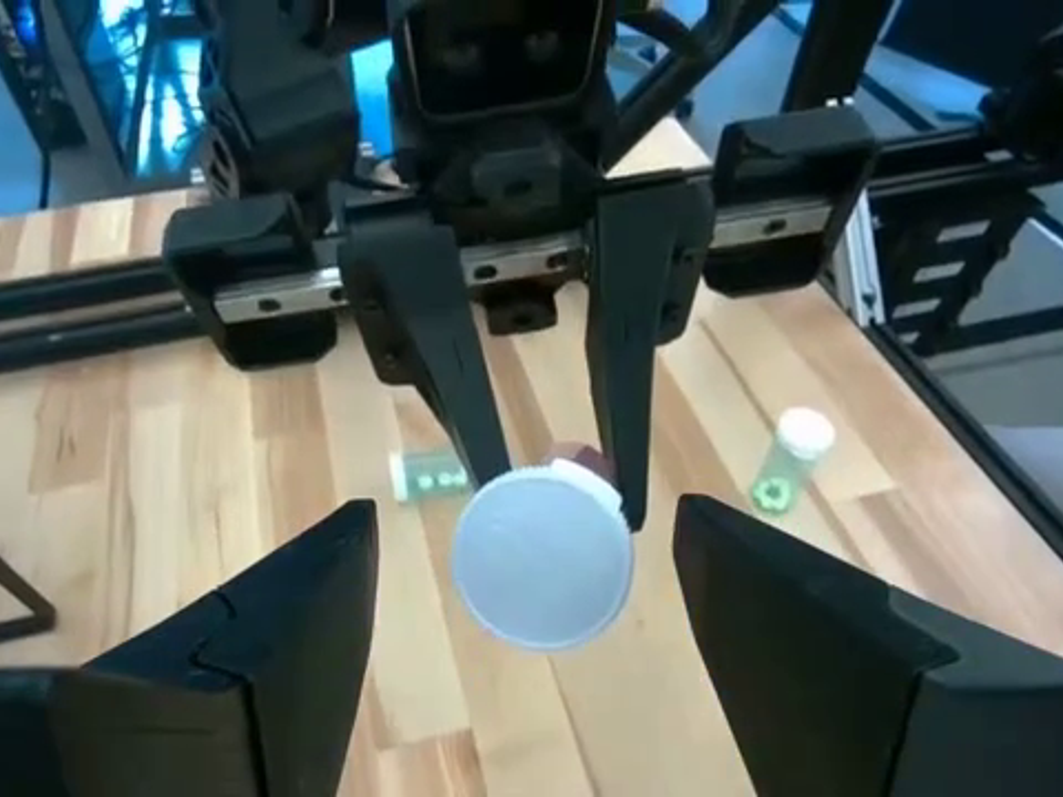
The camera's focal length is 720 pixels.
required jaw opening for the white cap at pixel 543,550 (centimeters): 2.7
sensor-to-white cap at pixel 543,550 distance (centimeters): 10.3
